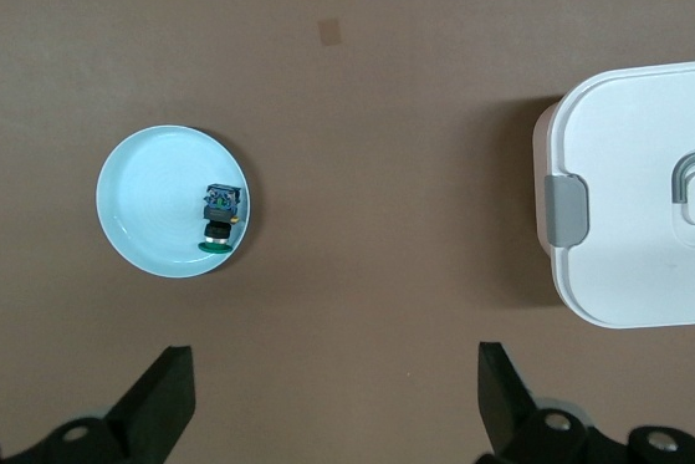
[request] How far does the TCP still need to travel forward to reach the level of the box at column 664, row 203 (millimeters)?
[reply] Something like 265 millimeters.
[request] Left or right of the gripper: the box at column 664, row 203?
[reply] Right!
